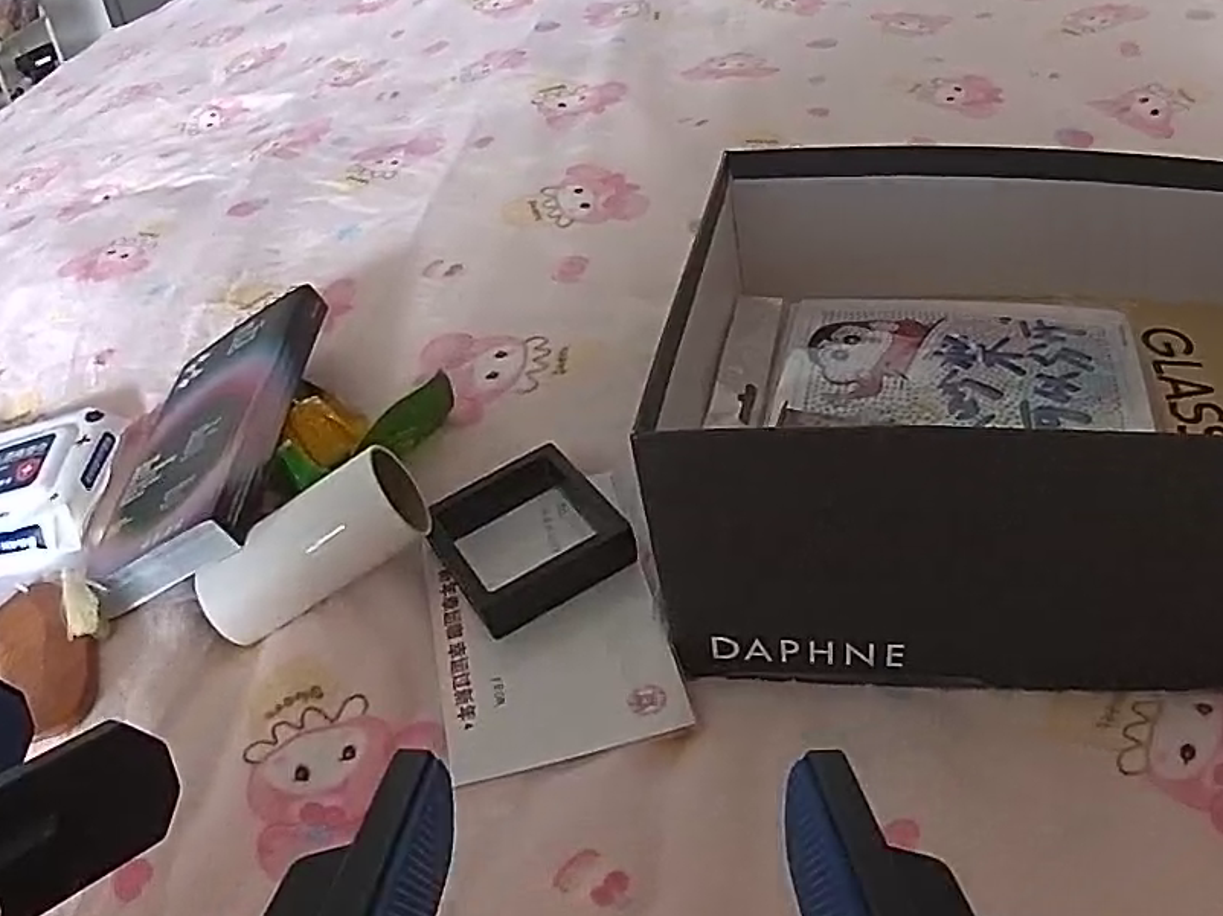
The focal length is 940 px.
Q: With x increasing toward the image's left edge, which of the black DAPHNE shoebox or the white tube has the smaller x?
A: the black DAPHNE shoebox
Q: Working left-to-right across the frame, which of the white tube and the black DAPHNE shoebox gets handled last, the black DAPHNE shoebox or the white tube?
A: the black DAPHNE shoebox
